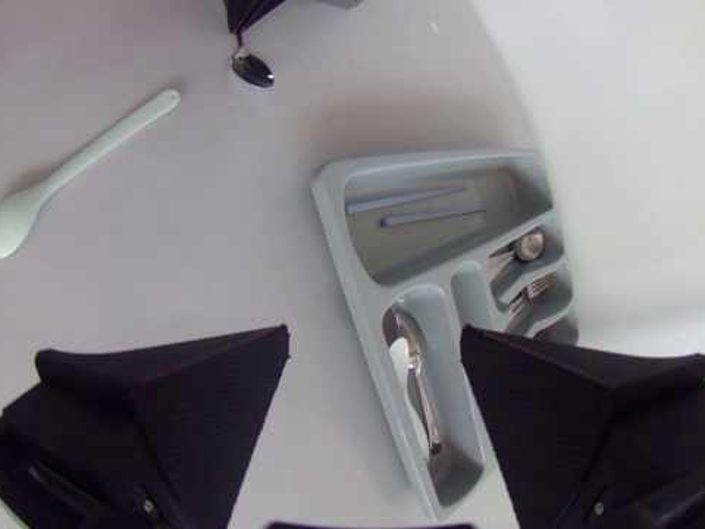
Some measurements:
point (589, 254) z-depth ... 22.8 inches
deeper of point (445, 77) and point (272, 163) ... Point (445, 77)
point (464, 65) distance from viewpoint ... 16.6 inches
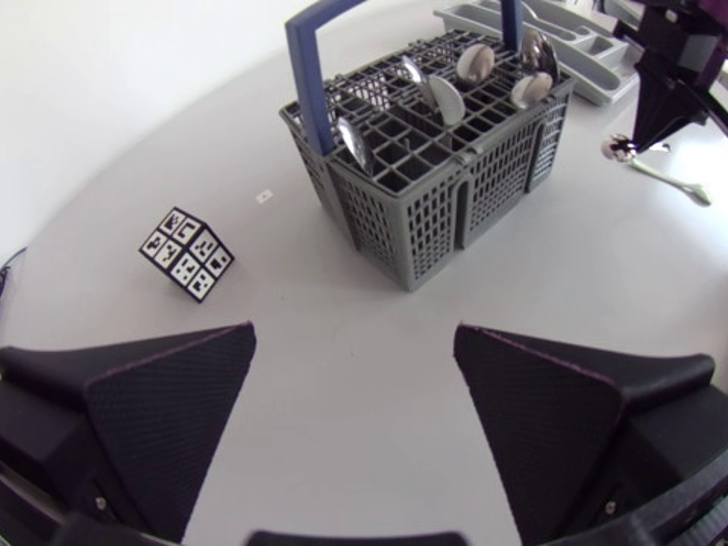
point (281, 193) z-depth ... 14.5 inches
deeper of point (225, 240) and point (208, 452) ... Point (225, 240)
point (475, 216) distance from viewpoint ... 10.4 inches
